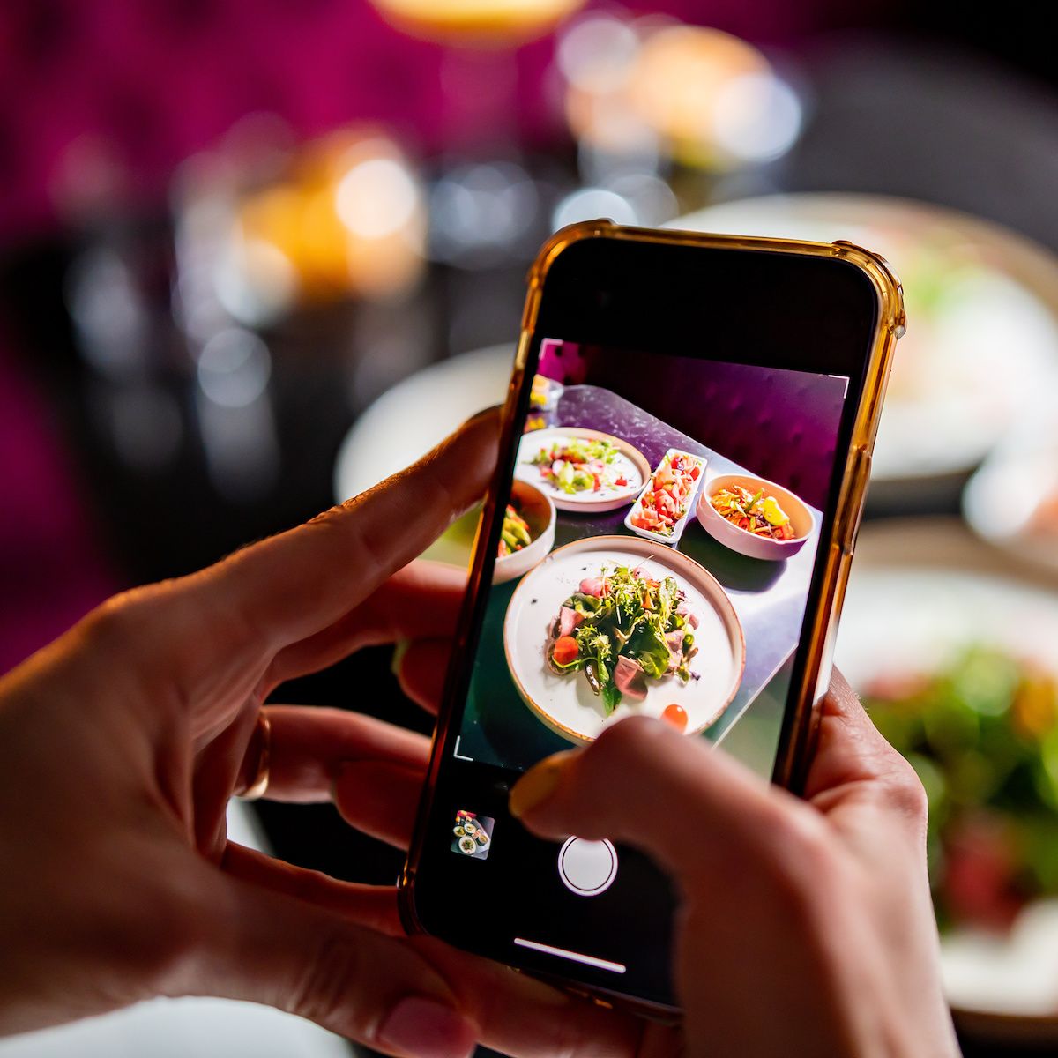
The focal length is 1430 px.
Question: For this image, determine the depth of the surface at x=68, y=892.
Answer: 9.4 inches.

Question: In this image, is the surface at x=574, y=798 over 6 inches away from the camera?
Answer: Yes.

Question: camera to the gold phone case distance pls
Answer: 10.5 inches.

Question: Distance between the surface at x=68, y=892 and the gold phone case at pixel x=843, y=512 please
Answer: 6.0 inches.

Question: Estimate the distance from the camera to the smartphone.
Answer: 10.8 inches.

